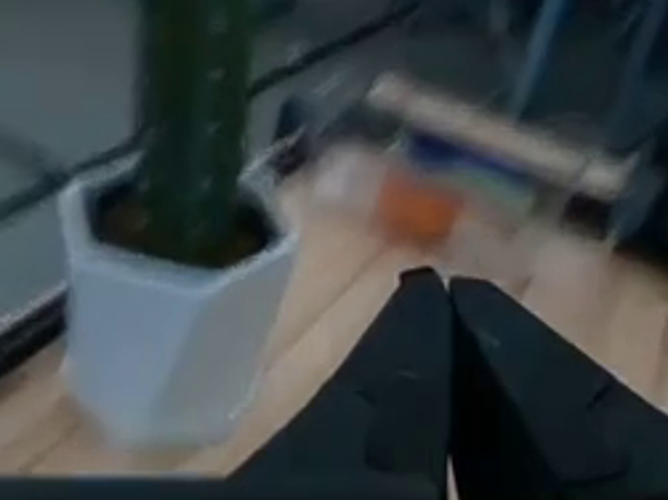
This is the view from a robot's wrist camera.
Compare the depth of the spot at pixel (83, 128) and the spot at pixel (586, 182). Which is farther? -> spot at pixel (83, 128)
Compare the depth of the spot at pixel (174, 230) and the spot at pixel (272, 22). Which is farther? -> spot at pixel (272, 22)
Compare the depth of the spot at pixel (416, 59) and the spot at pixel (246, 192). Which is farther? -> spot at pixel (416, 59)
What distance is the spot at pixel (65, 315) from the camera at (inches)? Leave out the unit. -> 24.4
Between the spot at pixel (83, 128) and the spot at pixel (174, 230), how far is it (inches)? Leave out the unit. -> 87.4
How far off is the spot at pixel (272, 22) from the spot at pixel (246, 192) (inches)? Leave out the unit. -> 116.6
